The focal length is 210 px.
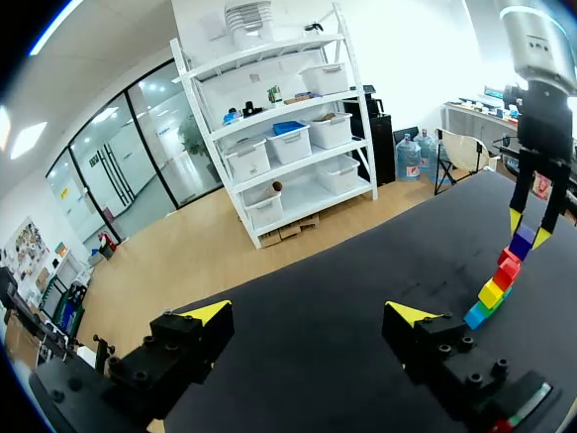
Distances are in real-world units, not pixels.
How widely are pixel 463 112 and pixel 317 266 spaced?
284.6 cm

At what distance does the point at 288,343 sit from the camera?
0.303m

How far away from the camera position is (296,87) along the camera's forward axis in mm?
1544

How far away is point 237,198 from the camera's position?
4.698ft

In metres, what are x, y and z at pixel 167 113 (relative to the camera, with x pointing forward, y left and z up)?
(2.205, 1.638, 1.386)

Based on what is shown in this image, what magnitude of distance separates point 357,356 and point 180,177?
3113 mm

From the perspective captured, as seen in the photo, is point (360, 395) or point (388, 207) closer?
point (360, 395)

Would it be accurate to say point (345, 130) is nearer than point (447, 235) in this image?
No

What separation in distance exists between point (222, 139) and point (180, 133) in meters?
1.335

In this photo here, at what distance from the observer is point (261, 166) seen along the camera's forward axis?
139.1 centimetres

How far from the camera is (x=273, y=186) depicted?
143.3cm

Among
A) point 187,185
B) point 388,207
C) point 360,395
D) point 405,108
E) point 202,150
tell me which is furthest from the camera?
point 187,185

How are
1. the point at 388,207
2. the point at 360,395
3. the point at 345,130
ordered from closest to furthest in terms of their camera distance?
1. the point at 360,395
2. the point at 345,130
3. the point at 388,207

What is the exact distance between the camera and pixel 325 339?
290 millimetres

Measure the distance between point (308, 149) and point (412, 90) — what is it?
5.075 feet

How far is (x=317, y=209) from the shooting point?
5.346 feet

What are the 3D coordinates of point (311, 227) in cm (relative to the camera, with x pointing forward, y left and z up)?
(168.5, -18.4, -8.8)

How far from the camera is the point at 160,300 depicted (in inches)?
56.70

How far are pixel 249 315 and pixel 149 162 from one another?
300.0 centimetres

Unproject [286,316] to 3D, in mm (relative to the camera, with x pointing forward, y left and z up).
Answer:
(347, 6, -180)

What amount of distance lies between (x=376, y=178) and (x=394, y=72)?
1.206m

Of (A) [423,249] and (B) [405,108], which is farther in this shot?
(B) [405,108]

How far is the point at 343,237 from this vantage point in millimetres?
1482
